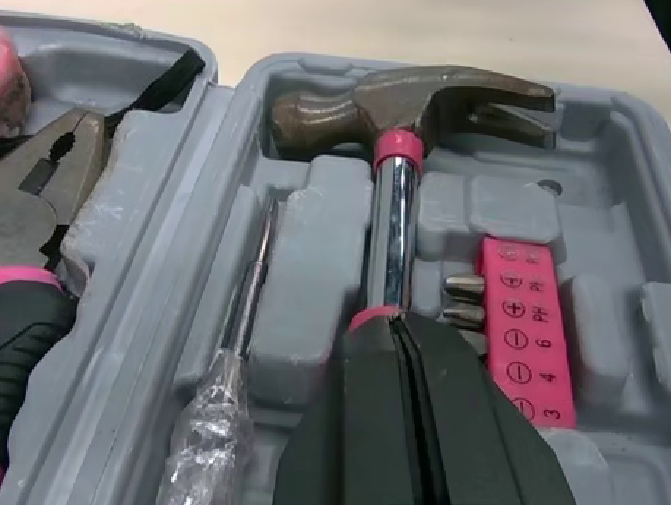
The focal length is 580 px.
If you measured straight from the spot at (439,464) to the hammer near (398,109) with a ruler, what would you get? Roughly is fine. Reply in plain English.
Close to 11 cm.

If you measured straight from the spot at (477,46) to the spot at (490,400) with a ruler, what would you get? Roughly is fine. Reply in plain English.
Close to 17 cm.

If you measured straight from the spot at (668,214) to the spot at (278,271) with a ruler, what would you get? Roughly is fine. Reply in plain English.
Close to 10 cm.

distance camera the hammer near (398,109)
Roughly is fine. Reply in plain English.
The hammer near (398,109) sits about 16 cm away.

Say the depth of the spot at (439,464). Roughly is fine. Reply in plain English.
It's about 6 cm away.

